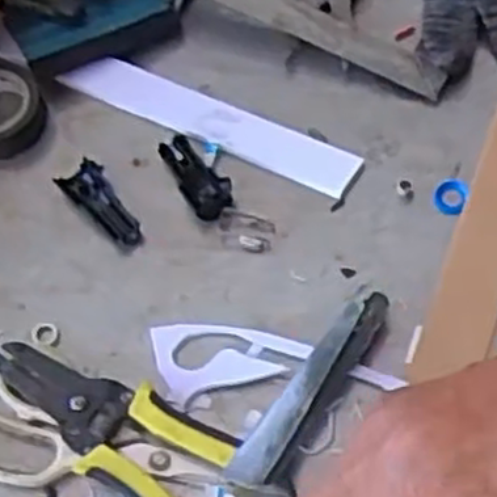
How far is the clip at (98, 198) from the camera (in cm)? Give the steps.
Edges: (75, 171), (140, 244)
Actual size ≈ 5.9 cm
Size in pixels = sqrt((140 - 75)^2 + (244 - 171)^2) = 98 px
Focal length ≈ 940 px
Distance from the camera = focal length * actual size / size in pixels = 940 * 5.9 / 98 = 56.6 cm
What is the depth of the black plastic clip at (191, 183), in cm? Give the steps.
Edges: (172, 137), (223, 214)
Actual size ≈ 5.6 cm
Size in pixels = sqrt((223 - 172)^2 + (214 - 137)^2) = 92 px
Distance from the camera = focal length * actual size / size in pixels = 940 * 5.6 / 92 = 57.2 cm
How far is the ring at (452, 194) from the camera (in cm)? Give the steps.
Edges: (450, 178), (450, 215)
Actual size ≈ 2.3 cm
Size in pixels = 215 - 178 = 37 px
Distance from the camera = focal length * actual size / size in pixels = 940 * 2.3 / 37 = 58.4 cm
